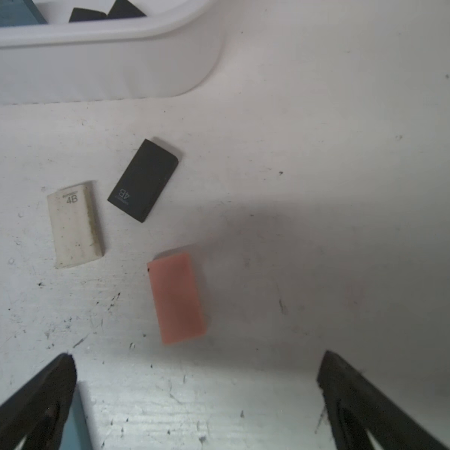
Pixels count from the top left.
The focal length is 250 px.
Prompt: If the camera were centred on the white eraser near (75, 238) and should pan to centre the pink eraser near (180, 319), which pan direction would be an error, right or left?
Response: Left

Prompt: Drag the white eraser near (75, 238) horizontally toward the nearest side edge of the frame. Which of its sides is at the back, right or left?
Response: Right

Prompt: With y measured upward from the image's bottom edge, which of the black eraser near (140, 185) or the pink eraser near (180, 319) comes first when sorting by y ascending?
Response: The pink eraser

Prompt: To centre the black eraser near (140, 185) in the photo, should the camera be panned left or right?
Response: Left

